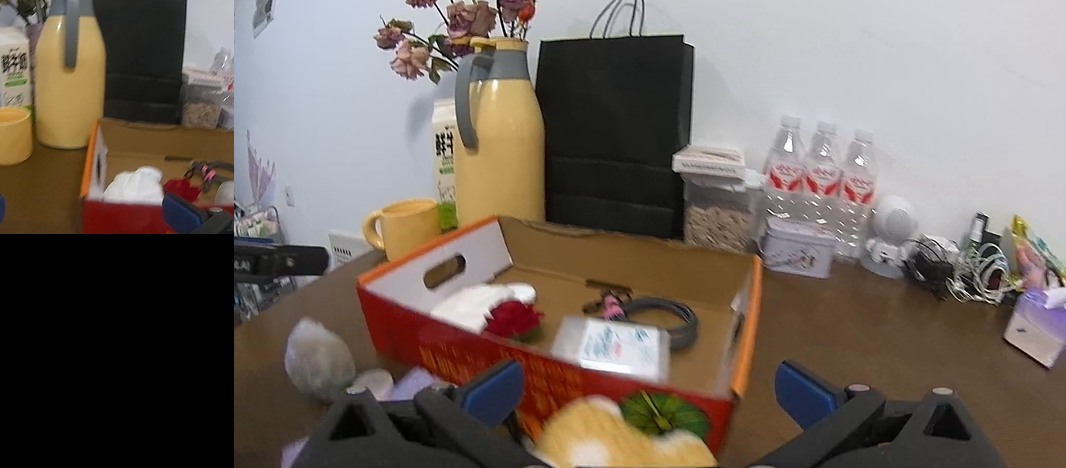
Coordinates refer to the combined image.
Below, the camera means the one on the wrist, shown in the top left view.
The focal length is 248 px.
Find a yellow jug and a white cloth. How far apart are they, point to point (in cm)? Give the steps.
Yellow jug: pixel (71, 85), depth ≈ 43.1 cm
White cloth: pixel (135, 186), depth ≈ 33.1 cm
Difference across the image ≈ 18.4 cm
Depth difference = 43.1 − 33.1 = 10.0 cm
Distance = √(difference across the image² + depth difference²) = √(18.4² + 10.0²) = 20.9 cm
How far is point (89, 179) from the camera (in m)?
0.26
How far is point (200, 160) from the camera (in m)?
0.44
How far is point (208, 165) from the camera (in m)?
0.40
